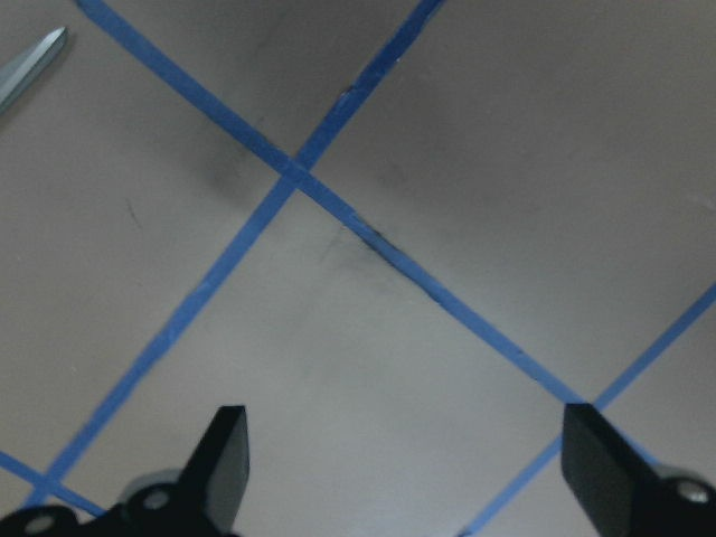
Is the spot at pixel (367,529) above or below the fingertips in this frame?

below

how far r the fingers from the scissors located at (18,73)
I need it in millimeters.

about 237mm

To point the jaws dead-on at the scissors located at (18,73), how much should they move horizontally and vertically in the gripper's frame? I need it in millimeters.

169mm to the left, 139mm up

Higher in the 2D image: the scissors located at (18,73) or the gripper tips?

the scissors located at (18,73)

